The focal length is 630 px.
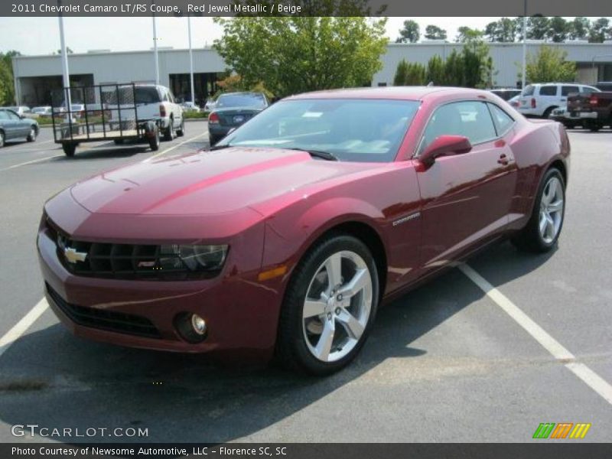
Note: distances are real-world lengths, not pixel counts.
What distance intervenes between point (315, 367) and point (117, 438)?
104cm

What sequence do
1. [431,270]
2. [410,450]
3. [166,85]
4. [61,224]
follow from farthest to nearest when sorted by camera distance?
1. [166,85]
2. [431,270]
3. [61,224]
4. [410,450]

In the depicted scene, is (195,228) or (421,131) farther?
(421,131)

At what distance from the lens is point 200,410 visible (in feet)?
10.2

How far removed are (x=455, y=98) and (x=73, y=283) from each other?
3121 mm

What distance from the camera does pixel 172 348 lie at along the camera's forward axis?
2.98 m

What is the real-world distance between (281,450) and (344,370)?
84 cm

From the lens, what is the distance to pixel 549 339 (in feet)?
12.9

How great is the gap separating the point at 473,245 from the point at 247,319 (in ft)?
7.28

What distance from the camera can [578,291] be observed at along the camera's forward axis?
4832 millimetres

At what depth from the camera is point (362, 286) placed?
355cm

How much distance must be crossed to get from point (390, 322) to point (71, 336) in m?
2.10

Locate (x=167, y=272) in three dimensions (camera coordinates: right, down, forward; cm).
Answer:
(-66, 20, 296)

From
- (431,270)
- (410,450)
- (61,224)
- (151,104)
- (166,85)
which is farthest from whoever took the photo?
(166,85)

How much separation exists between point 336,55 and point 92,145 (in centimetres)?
905

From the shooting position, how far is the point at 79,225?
3.18 m

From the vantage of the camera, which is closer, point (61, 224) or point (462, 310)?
point (61, 224)

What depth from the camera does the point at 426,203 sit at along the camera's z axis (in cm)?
394

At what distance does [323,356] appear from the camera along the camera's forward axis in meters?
3.35

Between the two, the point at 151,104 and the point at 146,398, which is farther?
the point at 151,104

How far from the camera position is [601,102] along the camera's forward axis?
71.1ft

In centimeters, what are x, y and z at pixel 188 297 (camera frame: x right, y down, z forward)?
(-54, 31, 287)

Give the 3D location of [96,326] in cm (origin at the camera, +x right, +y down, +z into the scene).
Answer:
(-105, 49, 316)
